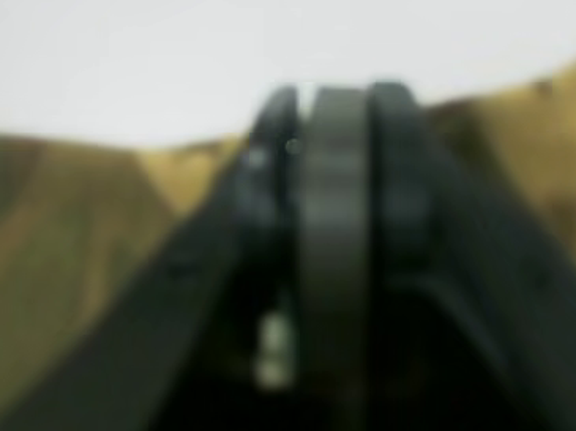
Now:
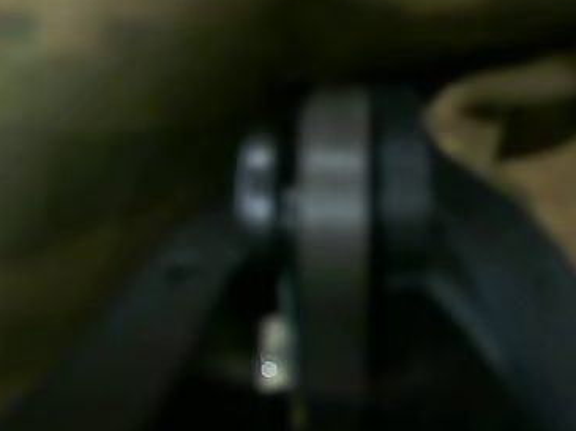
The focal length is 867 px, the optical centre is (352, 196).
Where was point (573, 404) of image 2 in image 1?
on the gripper
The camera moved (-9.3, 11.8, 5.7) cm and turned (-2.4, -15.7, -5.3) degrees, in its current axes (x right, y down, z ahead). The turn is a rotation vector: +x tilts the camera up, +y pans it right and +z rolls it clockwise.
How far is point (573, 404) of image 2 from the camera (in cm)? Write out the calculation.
Same point in image 1: it moves with the camera, so can't triangulate
Estimated depth ≈ 6.5 cm
